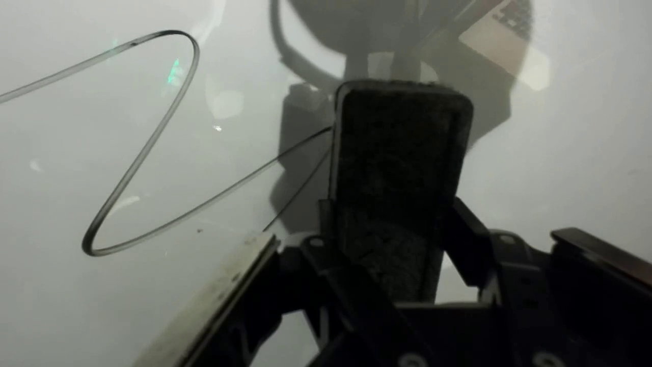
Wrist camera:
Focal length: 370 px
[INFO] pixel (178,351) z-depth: 7.9 centimetres
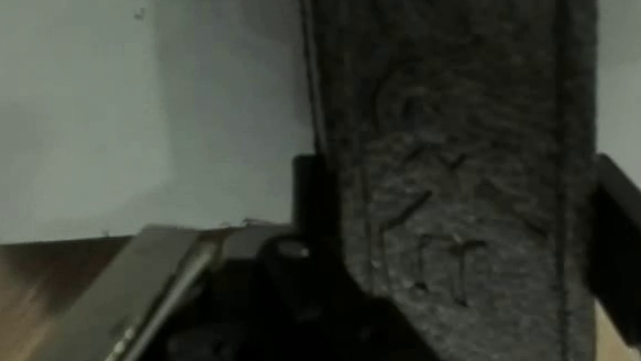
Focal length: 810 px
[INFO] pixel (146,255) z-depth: 11.8 centimetres
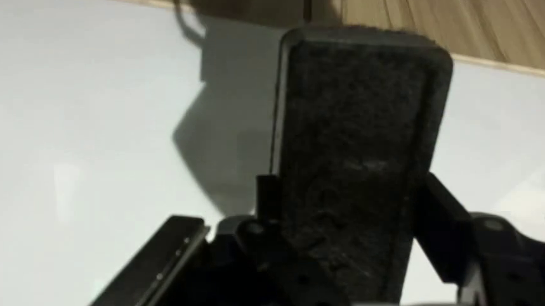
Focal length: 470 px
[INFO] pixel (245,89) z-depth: 45.8 centimetres
